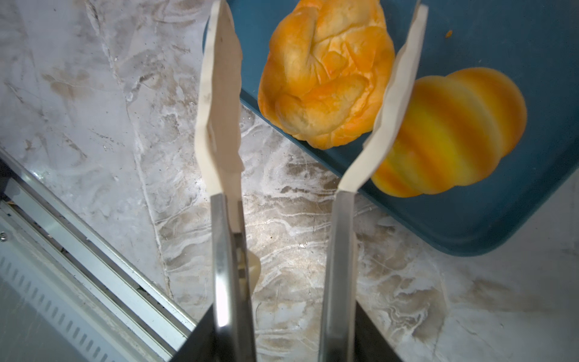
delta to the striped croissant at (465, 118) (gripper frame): right 3.6in, then up 2.7in, then forward 1.7in
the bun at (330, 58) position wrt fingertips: right 1.0in, then up 3.7in, then forward 2.9in
